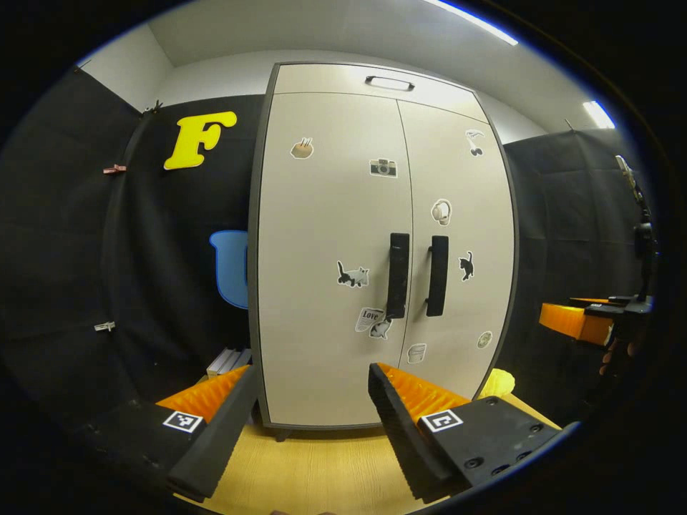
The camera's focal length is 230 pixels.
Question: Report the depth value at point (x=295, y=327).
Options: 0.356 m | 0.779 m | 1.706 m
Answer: 0.356 m

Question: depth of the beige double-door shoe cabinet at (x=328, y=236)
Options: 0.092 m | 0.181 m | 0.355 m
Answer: 0.355 m

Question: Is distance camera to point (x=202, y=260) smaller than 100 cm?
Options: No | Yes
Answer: Yes

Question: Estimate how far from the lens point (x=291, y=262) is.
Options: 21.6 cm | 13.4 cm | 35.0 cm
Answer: 35.0 cm

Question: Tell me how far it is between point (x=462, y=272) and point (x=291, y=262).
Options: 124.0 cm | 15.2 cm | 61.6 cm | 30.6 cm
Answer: 30.6 cm

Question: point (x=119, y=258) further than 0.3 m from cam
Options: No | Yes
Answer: Yes

